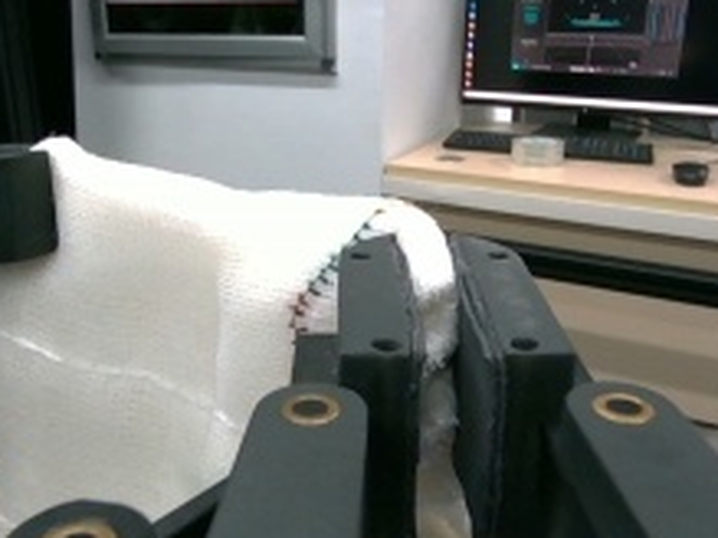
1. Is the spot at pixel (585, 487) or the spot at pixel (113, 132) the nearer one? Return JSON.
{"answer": "spot at pixel (585, 487)"}
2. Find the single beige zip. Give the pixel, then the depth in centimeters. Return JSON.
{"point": null, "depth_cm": null}
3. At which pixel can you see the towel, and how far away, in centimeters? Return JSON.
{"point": [159, 332], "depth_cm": 15.3}
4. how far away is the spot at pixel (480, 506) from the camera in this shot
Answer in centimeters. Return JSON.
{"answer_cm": 8.3}
